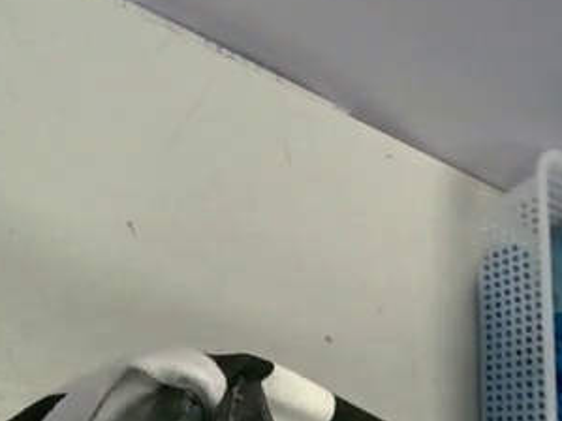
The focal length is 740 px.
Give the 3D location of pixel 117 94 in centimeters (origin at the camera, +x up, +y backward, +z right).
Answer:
(8.5, -56.2, -12.2)

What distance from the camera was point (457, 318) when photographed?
0.764 meters

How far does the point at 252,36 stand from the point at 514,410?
42.1 cm

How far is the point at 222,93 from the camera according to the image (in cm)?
63.1

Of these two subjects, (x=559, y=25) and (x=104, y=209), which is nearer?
(x=104, y=209)

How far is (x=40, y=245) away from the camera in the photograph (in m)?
0.490

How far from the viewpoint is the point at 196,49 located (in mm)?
624

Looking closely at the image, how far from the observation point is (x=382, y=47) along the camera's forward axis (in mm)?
637

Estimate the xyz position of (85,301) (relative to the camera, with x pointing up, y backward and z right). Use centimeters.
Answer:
(-6.3, -50.0, -13.5)

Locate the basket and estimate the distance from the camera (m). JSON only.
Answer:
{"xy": [515, 361], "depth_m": 0.711}

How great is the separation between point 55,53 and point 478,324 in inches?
19.75

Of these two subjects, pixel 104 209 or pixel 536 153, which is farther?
pixel 536 153

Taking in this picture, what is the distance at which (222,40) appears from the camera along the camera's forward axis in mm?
639

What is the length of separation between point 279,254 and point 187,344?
0.124 m

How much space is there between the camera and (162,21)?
608mm

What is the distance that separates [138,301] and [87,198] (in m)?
0.082

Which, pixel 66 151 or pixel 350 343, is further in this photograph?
pixel 350 343

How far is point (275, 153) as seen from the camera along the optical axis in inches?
25.70
